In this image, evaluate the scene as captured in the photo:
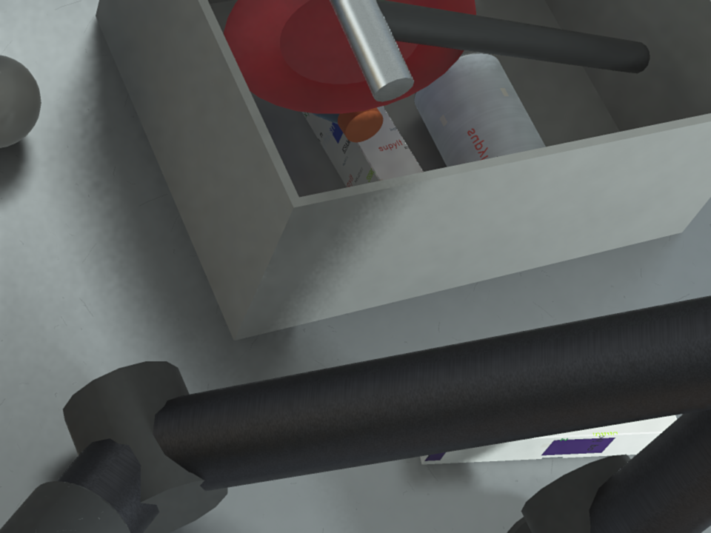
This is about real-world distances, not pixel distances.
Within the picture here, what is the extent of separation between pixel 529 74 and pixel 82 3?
374 mm

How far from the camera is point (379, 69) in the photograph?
1.017 meters

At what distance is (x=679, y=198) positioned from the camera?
50.42 inches

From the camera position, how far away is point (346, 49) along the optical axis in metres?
1.175

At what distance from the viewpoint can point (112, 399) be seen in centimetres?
102.2

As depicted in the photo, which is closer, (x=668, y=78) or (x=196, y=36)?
(x=196, y=36)

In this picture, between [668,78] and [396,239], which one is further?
[668,78]

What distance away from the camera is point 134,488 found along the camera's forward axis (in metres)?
0.994

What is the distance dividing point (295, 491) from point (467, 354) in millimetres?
235

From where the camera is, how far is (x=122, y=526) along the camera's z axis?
0.971 metres

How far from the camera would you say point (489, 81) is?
49.95 inches

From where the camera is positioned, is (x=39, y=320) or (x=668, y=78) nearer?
(x=39, y=320)

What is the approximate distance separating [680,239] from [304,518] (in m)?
0.421

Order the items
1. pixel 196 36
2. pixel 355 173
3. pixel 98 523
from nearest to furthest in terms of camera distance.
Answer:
1. pixel 98 523
2. pixel 196 36
3. pixel 355 173

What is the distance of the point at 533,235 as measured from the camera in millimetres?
1228

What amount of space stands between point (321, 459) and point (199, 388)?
0.192 m

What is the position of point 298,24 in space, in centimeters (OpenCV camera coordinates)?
(-4.1, -17.5, 119.9)

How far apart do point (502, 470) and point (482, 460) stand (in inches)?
0.67

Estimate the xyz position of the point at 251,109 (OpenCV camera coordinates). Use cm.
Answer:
(-6.7, -10.1, 106.8)

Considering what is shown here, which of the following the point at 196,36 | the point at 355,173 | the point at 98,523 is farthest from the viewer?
the point at 355,173

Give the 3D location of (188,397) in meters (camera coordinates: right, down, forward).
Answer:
(-0.103, 0.081, 1.021)

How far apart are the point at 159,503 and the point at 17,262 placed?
0.238 meters

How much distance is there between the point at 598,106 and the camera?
1.391 meters
